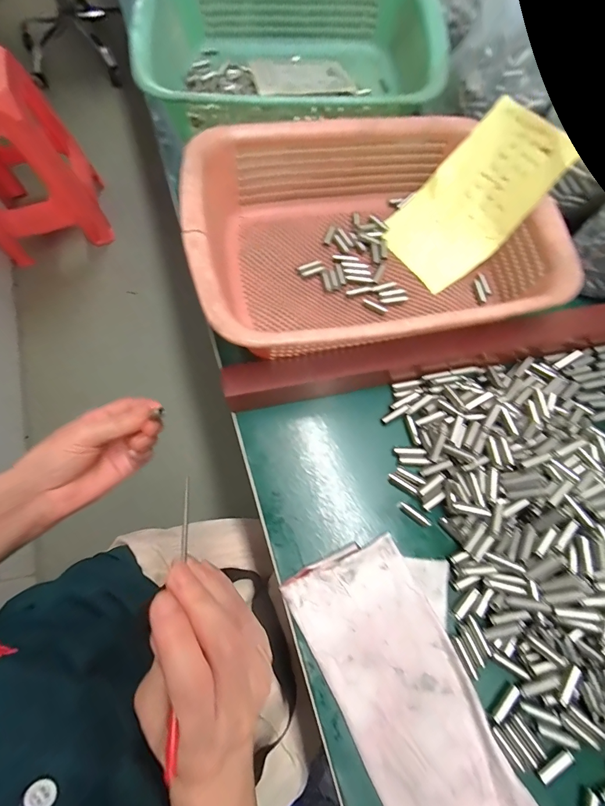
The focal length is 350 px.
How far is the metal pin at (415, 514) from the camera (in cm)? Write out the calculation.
Edges: (399, 503), (430, 526)
Physical span ≈ 2.9 cm
Span in the image = √((430 − 399)² + (526 − 503)²) = 39 px
Depth = focal length × physical span ÷ span in the image = 350 × 2.9 ÷ 39 = 26.0 cm
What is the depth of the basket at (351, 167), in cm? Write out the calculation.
Edges: (186, 260), (553, 199)
Physical span ≈ 33.0 cm
Span in the image = √((553 − 186)² + (260 − 199)²) = 372 px
Depth = focal length × physical span ÷ span in the image = 350 × 33.0 ÷ 372 = 31.0 cm
